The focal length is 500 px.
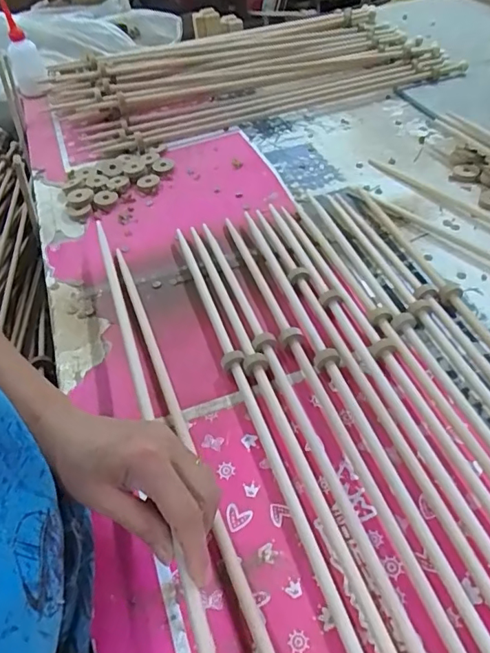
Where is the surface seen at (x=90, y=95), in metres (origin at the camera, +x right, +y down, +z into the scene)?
(-0.278, -0.417, 0.898)

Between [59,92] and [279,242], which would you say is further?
[59,92]

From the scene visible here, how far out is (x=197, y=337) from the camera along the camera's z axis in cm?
54.5

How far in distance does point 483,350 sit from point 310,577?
0.282 meters

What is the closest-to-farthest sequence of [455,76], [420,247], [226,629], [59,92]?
[226,629], [420,247], [455,76], [59,92]

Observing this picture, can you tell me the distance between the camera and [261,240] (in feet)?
2.102

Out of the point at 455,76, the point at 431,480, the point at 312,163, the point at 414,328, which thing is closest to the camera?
the point at 431,480

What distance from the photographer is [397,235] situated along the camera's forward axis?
0.630 metres

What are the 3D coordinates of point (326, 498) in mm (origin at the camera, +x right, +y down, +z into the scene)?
(67, 141, 410)

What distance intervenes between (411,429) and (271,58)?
84.6 centimetres

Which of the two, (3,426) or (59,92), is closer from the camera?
(3,426)

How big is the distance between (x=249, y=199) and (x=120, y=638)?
543 mm

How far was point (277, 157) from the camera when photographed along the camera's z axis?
0.805 metres

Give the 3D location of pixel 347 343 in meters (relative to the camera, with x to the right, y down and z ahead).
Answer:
(0.106, 0.017, 0.514)

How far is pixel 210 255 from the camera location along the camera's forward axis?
2.072ft

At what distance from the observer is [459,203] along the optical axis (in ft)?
2.203

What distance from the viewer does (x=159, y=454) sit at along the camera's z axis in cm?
32.9

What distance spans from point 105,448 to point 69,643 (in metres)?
0.133

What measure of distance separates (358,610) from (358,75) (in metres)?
0.869

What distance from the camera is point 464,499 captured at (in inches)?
15.78

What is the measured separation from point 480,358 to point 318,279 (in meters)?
0.186

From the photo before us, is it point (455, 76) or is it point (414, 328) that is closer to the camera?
point (414, 328)

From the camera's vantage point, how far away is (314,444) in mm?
442
